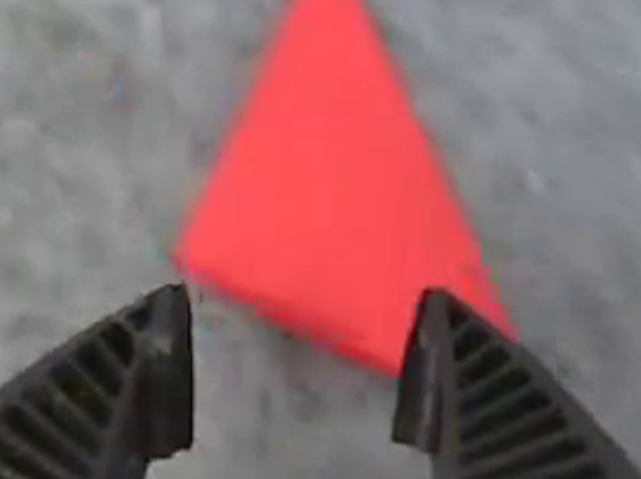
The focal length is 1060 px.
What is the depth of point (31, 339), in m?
0.174
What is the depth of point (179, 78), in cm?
19.4
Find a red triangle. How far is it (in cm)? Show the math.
Location: (327, 165)
Opposite edges: (177, 253), (428, 136)
Size in the image = sqrt((428 - 177)^2 + (253 - 136)^2) = 277 px
Physical size ≈ 5.2 cm
Depth = focal length * physical size / size in the image = 1060 * 5.2 / 277 = 19.9 cm
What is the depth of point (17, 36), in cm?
19.1
